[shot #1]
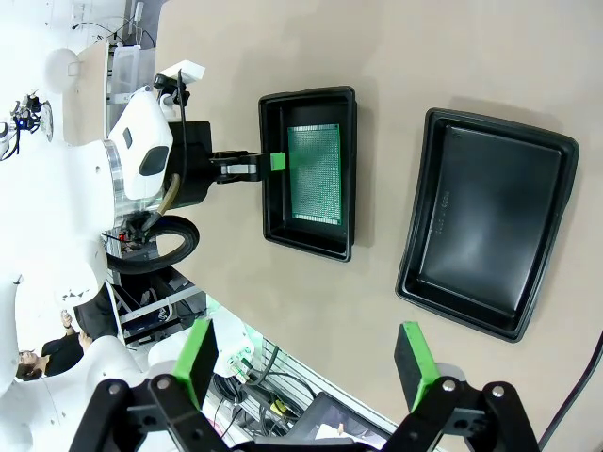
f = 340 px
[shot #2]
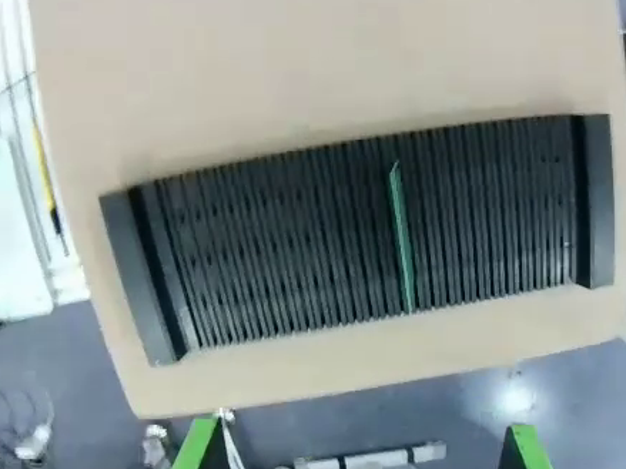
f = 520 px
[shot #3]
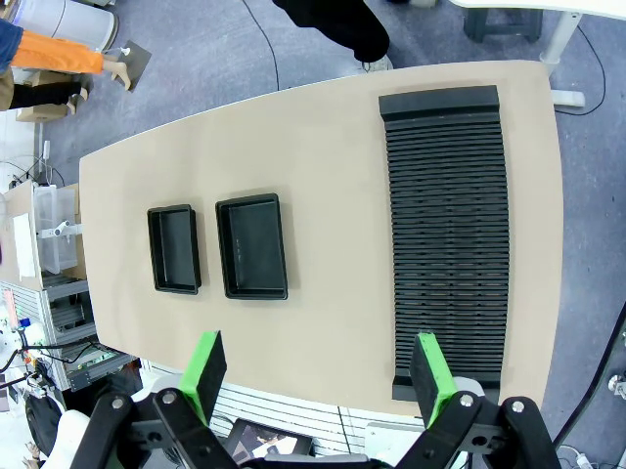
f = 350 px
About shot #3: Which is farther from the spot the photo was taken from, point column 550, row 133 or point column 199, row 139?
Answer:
Point column 199, row 139.
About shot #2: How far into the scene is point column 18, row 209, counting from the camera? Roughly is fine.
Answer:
0.60 meters.
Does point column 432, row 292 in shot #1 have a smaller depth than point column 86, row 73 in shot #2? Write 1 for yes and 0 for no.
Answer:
1
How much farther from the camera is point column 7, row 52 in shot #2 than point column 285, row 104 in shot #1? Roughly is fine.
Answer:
0.17 meters.
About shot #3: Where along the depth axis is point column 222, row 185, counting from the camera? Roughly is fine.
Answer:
0.68 meters.
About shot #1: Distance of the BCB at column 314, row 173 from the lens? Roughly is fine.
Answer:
0.41 meters.
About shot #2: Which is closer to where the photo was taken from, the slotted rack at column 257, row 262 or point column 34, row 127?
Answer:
The slotted rack at column 257, row 262.
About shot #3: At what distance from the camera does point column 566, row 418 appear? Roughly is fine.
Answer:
1.19 meters.
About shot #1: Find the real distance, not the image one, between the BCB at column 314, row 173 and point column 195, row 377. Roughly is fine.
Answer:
0.33 meters.
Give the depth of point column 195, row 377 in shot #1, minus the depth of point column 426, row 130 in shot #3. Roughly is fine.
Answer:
-0.39 meters.
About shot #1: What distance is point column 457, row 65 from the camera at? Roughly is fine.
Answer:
0.26 meters.
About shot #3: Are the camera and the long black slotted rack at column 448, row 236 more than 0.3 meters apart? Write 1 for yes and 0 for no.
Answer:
1
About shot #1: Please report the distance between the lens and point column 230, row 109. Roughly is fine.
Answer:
0.49 meters.
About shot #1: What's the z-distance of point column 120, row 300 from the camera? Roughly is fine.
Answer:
1.88 meters.
